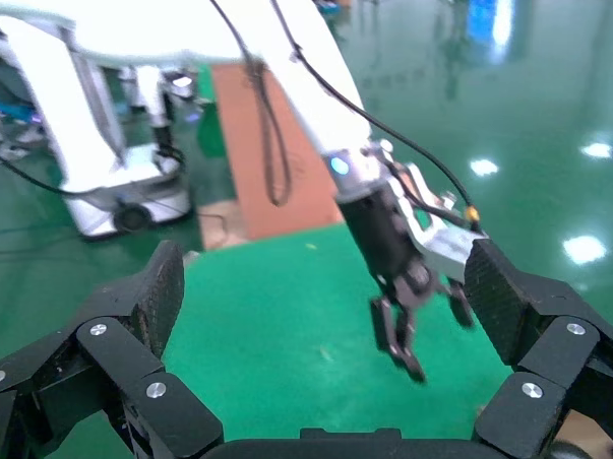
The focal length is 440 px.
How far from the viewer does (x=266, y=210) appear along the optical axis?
2.739 feet

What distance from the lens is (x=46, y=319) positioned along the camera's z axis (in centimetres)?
69.5

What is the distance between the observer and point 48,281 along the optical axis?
0.775 metres

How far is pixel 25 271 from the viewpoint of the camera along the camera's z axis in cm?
79.8

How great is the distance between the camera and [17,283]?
0.769 m

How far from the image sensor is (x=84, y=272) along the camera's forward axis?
797 mm

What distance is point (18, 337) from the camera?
2.180ft

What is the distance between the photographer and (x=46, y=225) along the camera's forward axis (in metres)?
0.931
